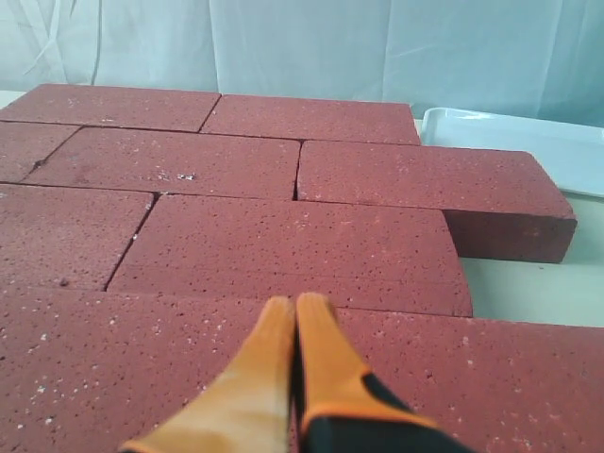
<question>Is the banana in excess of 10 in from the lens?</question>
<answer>I don't see any banana in this image.</answer>
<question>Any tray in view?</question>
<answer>yes</answer>
